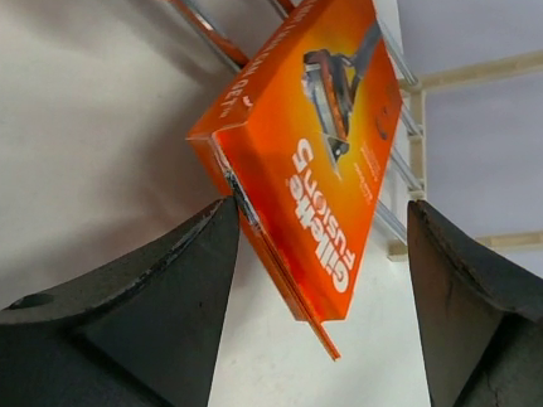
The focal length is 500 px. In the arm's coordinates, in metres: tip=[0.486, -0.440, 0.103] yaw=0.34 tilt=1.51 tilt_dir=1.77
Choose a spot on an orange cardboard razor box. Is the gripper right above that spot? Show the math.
Orange cardboard razor box: at (295, 139)
Spot straight below the gripper: (128, 240)
Error right in the picture ≈ 0.016 m
Error up in the picture ≈ 0.038 m
Picture right, in the arm's axes = (cos(yaw), sin(yaw)) = (cos(0.34), sin(0.34)) = (0.943, 0.333)
Picture up, in the arm's axes = (-sin(yaw), cos(yaw)) = (-0.333, 0.943)
Move = error right × picture right + error up × picture up = 0.016 × (0.943, 0.333) + 0.038 × (-0.333, 0.943) = (0.002, 0.041) m
Target = tip + move = (0.486, -0.440) + (0.002, 0.041) = (0.488, -0.399) m
Distance to move = √(0.002² + 0.041²) = 0.041 m
Lined up (within 0.02 m)? 0.041 ≥ 0.02, so no
